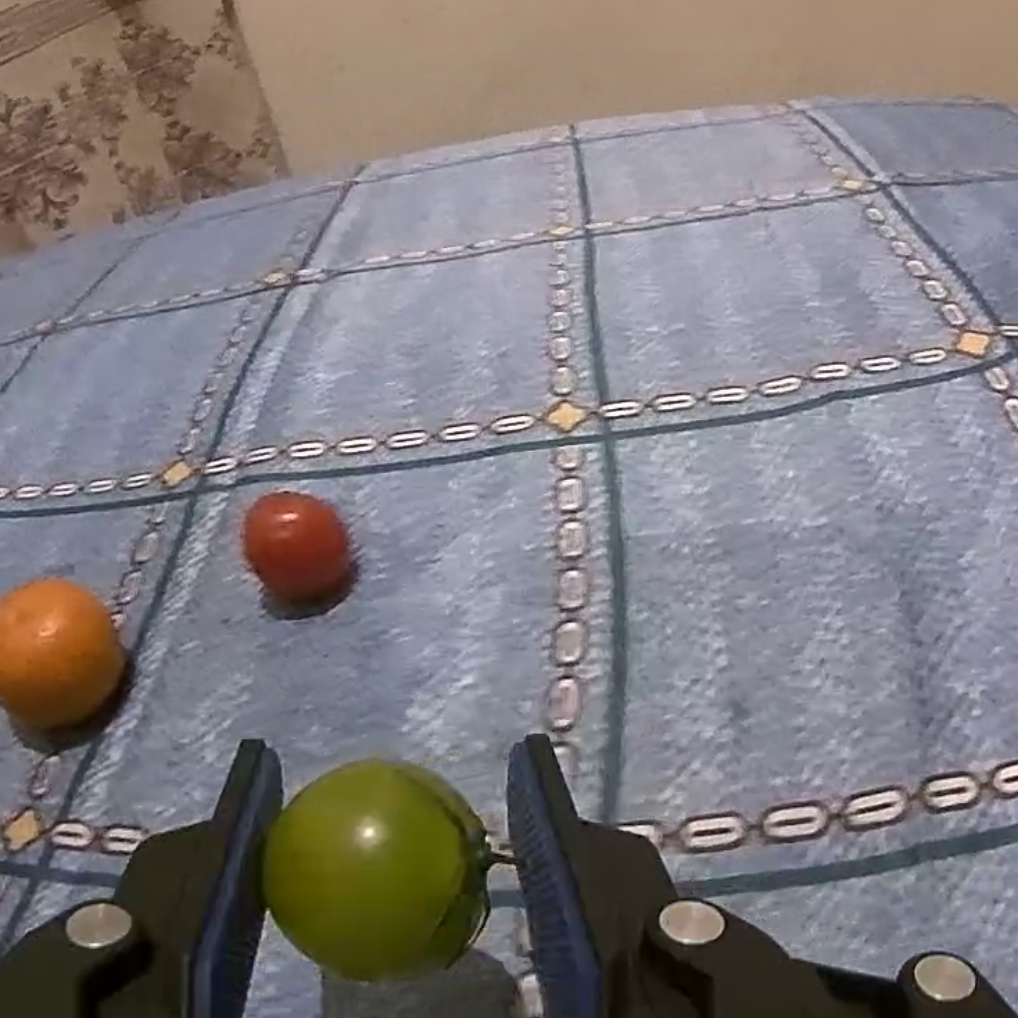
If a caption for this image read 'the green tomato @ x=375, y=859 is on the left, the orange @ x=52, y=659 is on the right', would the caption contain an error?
Yes

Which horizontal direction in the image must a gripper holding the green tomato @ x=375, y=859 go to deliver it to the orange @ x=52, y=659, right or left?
Left

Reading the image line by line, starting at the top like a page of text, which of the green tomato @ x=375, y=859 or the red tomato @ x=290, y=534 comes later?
The green tomato

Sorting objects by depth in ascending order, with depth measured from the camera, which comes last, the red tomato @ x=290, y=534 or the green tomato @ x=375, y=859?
The red tomato

